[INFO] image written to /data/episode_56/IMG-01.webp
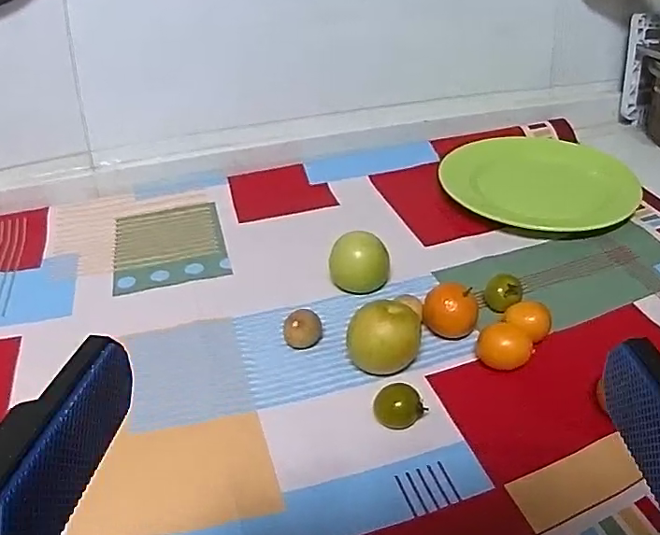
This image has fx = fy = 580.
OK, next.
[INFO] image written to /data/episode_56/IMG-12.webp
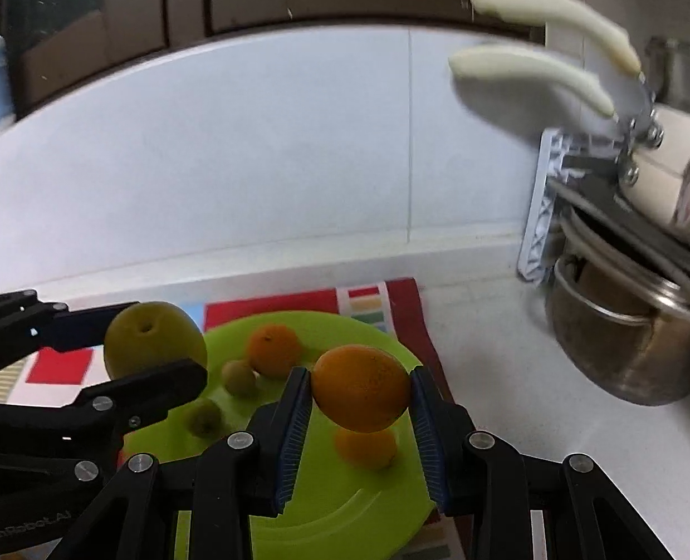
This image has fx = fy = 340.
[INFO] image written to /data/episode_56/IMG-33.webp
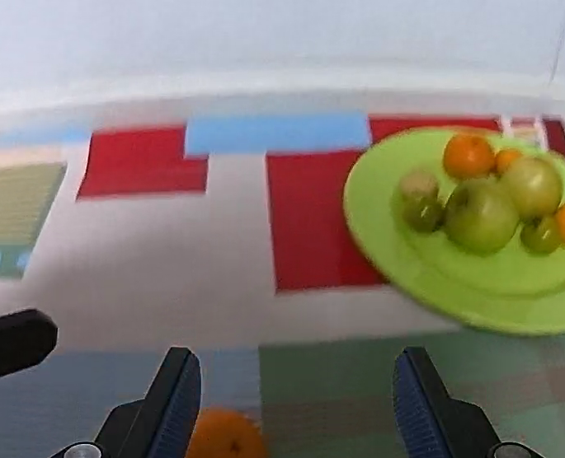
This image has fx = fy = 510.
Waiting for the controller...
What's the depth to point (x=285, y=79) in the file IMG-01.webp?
23.8 inches
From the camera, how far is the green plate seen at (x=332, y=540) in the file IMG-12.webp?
5.7 inches
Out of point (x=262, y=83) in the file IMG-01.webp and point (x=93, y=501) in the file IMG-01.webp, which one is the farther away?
Point (x=262, y=83) in the file IMG-01.webp
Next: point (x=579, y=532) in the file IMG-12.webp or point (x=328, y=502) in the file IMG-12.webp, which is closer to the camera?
Point (x=579, y=532) in the file IMG-12.webp
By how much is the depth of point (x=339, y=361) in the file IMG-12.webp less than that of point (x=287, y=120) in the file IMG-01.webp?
20.4 inches
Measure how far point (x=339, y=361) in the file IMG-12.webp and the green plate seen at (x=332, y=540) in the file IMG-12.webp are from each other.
4.6 inches
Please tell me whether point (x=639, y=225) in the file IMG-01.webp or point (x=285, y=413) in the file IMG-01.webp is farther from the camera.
Point (x=639, y=225) in the file IMG-01.webp
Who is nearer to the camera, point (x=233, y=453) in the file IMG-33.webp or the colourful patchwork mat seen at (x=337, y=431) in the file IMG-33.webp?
Point (x=233, y=453) in the file IMG-33.webp
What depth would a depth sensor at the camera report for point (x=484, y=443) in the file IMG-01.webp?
12.9 inches
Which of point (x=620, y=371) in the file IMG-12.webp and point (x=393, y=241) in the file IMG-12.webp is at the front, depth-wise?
Point (x=620, y=371) in the file IMG-12.webp
